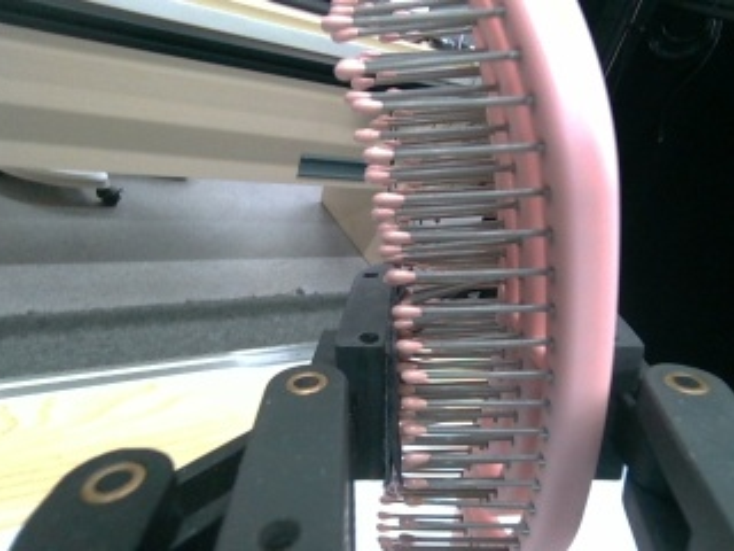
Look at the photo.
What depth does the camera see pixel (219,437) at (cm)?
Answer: about 31.7 cm
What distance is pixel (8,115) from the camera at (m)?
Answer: about 1.066 m
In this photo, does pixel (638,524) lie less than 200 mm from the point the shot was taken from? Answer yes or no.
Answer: yes
